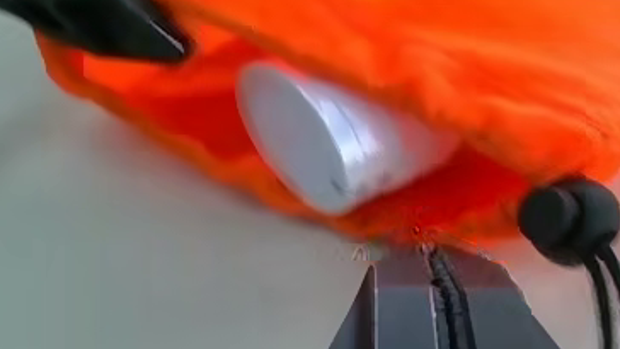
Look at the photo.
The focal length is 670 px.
Input: depth from camera for the white tube
(Unit: cm) Just the number.
Output: 13.1
Input: Can you estimate how long the white tube is (cm)? Just the number.
Output: 4.0
